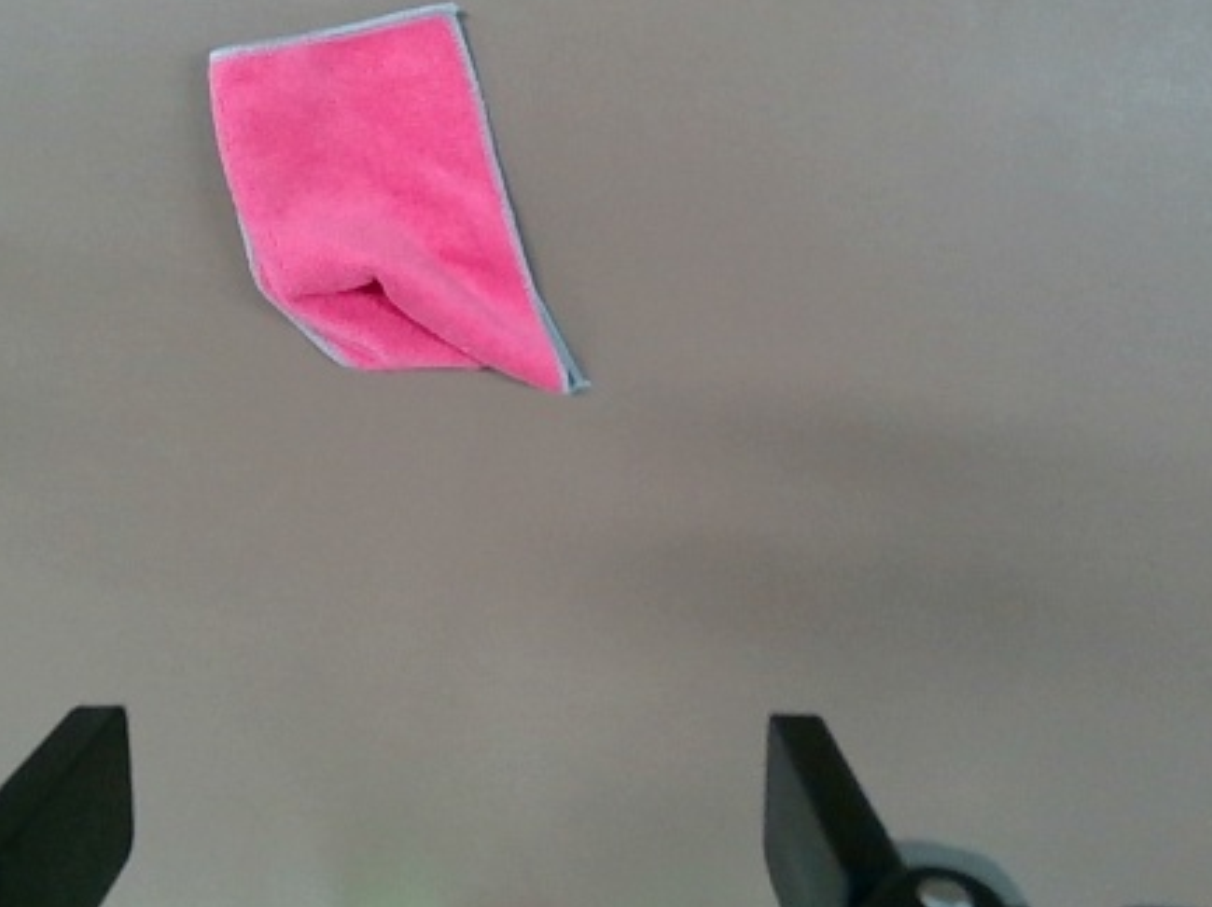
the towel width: 0.139 m
